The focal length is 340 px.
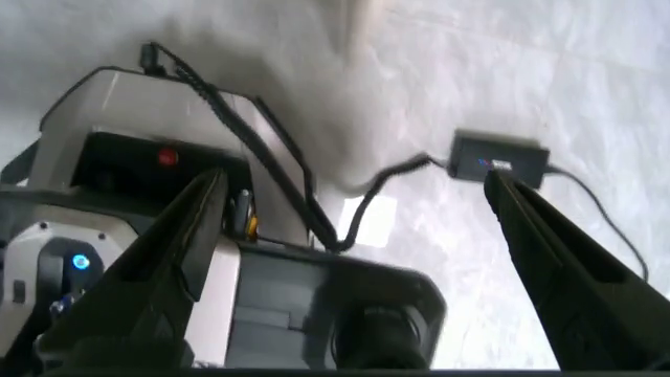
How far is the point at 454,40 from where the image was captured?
2.322 ft

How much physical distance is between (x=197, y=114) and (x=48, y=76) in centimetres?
47.2

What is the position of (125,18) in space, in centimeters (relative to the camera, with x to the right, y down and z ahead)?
(-43.3, -34.8, 70.3)

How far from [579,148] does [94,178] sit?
942mm

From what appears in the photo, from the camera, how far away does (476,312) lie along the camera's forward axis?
86.3cm

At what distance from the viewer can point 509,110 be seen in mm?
733

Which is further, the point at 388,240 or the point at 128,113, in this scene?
the point at 388,240

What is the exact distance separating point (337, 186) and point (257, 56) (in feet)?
1.094

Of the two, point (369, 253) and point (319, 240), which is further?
point (369, 253)

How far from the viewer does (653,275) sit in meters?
0.818

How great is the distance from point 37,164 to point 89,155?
8.0 cm

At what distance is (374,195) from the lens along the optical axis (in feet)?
2.618

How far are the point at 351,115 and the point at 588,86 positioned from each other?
506 millimetres

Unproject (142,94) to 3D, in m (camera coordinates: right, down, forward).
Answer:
(-0.288, -0.138, 0.513)

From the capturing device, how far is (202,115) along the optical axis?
0.515 metres

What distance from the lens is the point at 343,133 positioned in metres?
0.763

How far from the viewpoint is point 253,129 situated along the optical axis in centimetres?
52.3

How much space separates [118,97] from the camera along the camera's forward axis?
0.516 m

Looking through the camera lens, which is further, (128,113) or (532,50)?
(532,50)

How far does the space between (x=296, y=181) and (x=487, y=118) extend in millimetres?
452

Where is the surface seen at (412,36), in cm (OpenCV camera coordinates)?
(16.4, -31.2, 70.8)
